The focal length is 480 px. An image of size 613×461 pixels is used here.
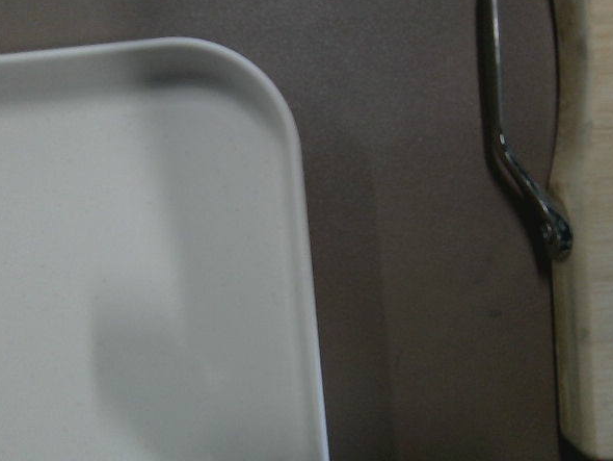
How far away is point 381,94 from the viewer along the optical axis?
146 mm

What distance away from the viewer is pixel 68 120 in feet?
0.485

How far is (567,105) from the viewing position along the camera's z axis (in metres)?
0.139

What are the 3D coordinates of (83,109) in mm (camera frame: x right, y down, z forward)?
(-68, -37, 148)

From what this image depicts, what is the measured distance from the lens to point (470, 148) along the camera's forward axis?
0.478ft

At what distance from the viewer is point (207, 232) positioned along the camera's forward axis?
14.8 centimetres

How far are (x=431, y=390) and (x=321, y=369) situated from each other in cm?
3.5

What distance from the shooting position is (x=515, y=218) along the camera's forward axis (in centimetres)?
14.6

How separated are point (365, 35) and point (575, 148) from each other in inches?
2.71

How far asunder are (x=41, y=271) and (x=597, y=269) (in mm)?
164

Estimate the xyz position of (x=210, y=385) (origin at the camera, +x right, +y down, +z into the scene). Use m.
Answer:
(-0.030, 0.048, 0.149)

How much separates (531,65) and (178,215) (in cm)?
11.6

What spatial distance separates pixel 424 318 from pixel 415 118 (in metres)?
0.061

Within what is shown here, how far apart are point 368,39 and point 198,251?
8.3 centimetres

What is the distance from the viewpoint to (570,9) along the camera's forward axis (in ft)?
0.445

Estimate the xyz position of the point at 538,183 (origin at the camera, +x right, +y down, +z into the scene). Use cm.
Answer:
(7.0, -1.4, 14.4)

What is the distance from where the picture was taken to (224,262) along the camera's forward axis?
0.486 ft

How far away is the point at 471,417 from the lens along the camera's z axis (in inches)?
5.83
